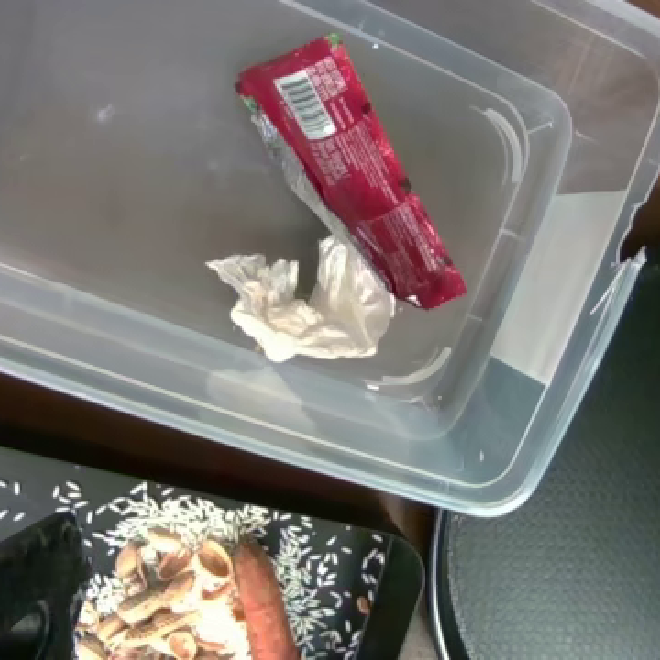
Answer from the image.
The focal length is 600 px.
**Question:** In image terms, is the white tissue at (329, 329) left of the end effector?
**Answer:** yes

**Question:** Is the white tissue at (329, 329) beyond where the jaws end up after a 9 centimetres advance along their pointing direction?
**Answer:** yes

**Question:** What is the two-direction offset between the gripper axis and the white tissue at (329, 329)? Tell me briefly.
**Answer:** Shift 0.023 metres left and 0.047 metres down.

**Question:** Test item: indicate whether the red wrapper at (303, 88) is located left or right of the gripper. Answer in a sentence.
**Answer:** Horizontally, the red wrapper at (303, 88) is offset from the gripper to the left.

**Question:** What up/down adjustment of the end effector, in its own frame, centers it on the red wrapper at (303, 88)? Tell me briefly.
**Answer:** It's 0.053 metres up.

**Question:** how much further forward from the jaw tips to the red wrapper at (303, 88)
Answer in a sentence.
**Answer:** In the gripper's forward direction, the gap from the tips to the red wrapper at (303, 88) measures 0.220 metres.

